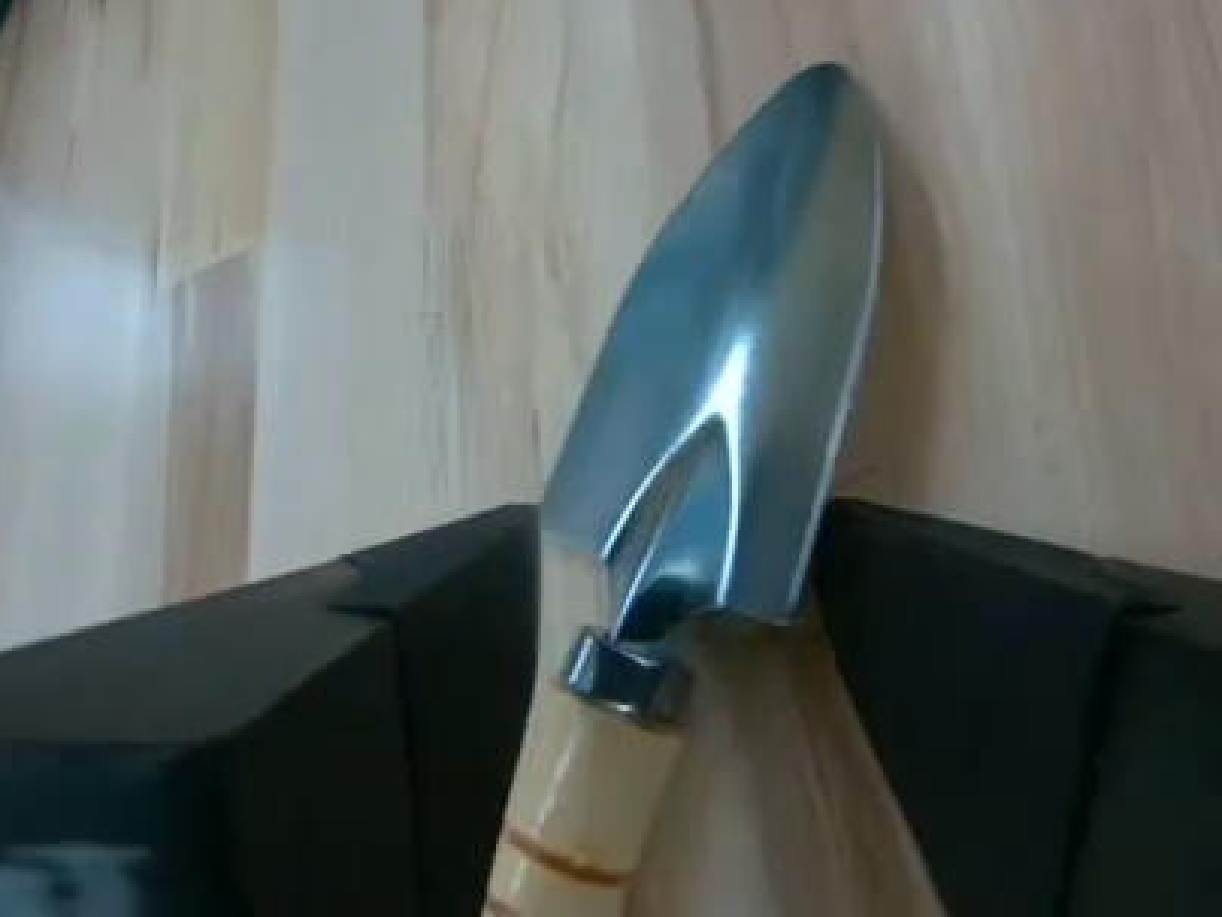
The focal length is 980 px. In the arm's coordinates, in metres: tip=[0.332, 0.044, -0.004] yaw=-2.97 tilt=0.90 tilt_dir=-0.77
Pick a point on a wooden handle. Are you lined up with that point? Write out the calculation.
Wooden handle: at (594, 797)
Where the gripper would land if lowered straight down: (689, 552)
Error right in the image ≈ -0.011 m
Error up in the image ≈ -0.026 m
Image right, in the arm's axes = (cos(yaw), sin(yaw)) = (cos(-2.97), sin(-2.97)) = (-0.985, -0.171)
Image up, in the arm's axes = (-sin(yaw), cos(yaw)) = (0.171, -0.985)
Move = error right · image right + error up · image up = -0.011 · (-0.985, -0.171) + (-0.026) · (0.171, -0.985) = (0.006, 0.027) m
Target = tip + move = (0.332, 0.044) + (0.006, 0.027) = (0.338, 0.071) m
Distance to move = √(0.006² + 0.027²) = 0.028 m
Lined up (within 0.02 m)? 0.028 ≥ 0.02, so no
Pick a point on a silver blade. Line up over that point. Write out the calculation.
Silver blade: at (730, 355)
Where the gripper would land if lowered straight down: (689, 552)
Error right in the image ≈ 0.011 m
Error up in the image ≈ 0.018 m
Image right, in the arm's axes = (cos(yaw), sin(yaw)) = (cos(-2.97), sin(-2.97)) = (-0.985, -0.171)
Image up, in the arm's axes = (-sin(yaw), cos(yaw)) = (0.171, -0.985)
Move = error right · image right + error up · image up = 0.011 · (-0.985, -0.171) + 0.018 · (0.171, -0.985) = (-0.008, -0.020) m
Target = tip + move = (0.332, 0.044) + (-0.008, -0.020) = (0.324, 0.024) m
Distance to move = √((-0.008)² + (-0.020)²) = 0.022 m
Lined up already (within 0.02 m)? 0.022 ≥ 0.02, so no
